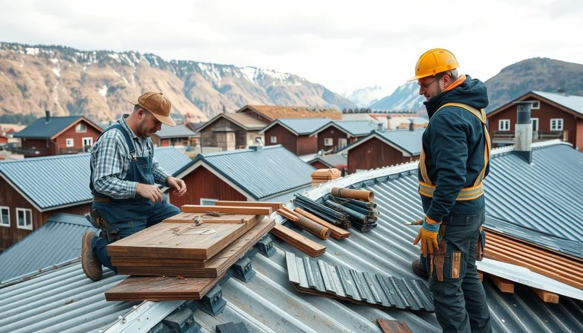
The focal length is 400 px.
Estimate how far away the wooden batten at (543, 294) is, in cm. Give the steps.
Opposite edges: (531, 289), (559, 296)
True span ≈ 30.7 cm
Span in the image = √((559 - 531)² + (296 - 289)²) = 29 px
Distance from the camera = focal length · true span / span in the image = 400 · 30.7 / 29 = 423.4 cm
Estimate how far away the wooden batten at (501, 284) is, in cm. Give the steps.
Opposite edges: (488, 277), (514, 285)
True span ≈ 30.2 cm
Span in the image = √((514 - 488)² + (285 - 277)²) = 27 px
Distance from the camera = focal length · true span / span in the image = 400 · 30.2 / 27 = 447.4 cm
